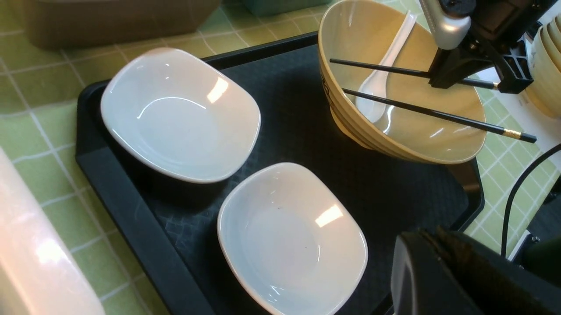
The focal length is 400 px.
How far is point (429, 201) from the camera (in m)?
0.468
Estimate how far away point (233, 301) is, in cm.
30.6
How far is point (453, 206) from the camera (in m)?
0.484
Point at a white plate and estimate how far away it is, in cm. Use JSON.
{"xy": [291, 237], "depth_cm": 35.1}
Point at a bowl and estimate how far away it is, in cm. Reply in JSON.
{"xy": [182, 115], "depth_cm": 36.2}
